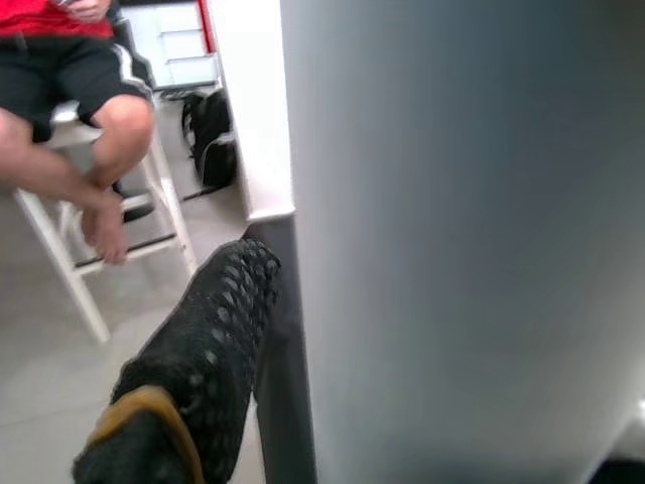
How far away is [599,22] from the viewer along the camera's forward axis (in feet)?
0.301

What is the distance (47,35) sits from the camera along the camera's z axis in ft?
3.288

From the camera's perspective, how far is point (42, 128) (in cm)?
98.9

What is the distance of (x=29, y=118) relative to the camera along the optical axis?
96.3 centimetres

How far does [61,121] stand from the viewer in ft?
3.341

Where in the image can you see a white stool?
[81, 252]
